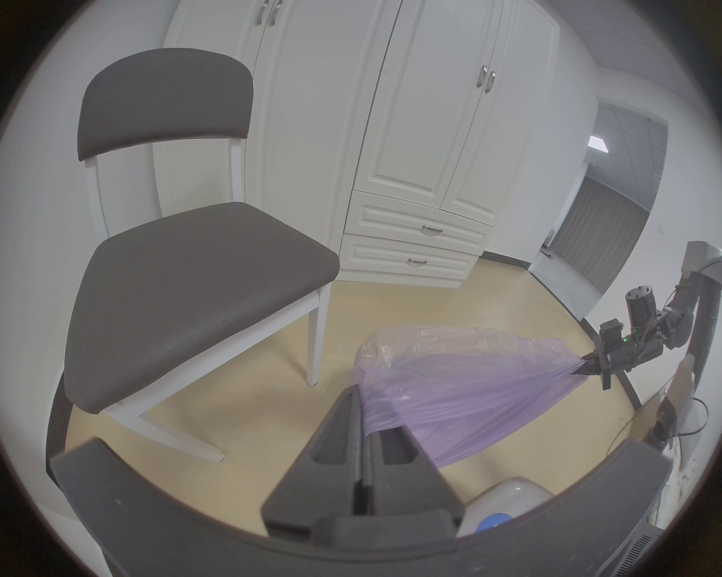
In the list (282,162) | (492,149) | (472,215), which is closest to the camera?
(282,162)

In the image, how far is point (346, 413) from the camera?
6.7cm

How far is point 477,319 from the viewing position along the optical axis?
38.22 inches

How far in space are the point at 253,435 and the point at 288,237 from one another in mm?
497

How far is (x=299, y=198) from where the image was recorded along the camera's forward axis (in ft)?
2.201

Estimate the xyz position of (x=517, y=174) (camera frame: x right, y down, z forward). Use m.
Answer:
(0.772, -0.568, 0.705)

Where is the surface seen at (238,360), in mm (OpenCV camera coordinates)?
(-387, 227, 538)

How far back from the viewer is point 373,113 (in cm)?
51.3

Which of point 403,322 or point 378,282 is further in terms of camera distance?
point 378,282

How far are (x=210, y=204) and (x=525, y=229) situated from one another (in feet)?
8.338

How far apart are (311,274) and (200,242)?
0.637ft

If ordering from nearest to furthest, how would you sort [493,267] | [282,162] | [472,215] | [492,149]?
[282,162] < [492,149] < [472,215] < [493,267]

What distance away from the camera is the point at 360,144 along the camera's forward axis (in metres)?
0.579

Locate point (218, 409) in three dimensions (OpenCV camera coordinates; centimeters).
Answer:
(-39.0, 33.0, 40.6)

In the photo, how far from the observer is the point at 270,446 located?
1.249 ft

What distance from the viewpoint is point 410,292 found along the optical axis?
1.032 meters

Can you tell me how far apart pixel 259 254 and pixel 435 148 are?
74.6 cm

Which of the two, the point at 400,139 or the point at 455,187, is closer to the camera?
the point at 400,139

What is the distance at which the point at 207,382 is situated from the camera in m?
0.450

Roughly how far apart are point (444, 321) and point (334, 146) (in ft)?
2.920

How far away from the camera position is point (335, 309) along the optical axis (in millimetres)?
813

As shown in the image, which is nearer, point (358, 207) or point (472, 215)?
point (358, 207)

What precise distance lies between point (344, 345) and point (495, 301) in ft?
3.621
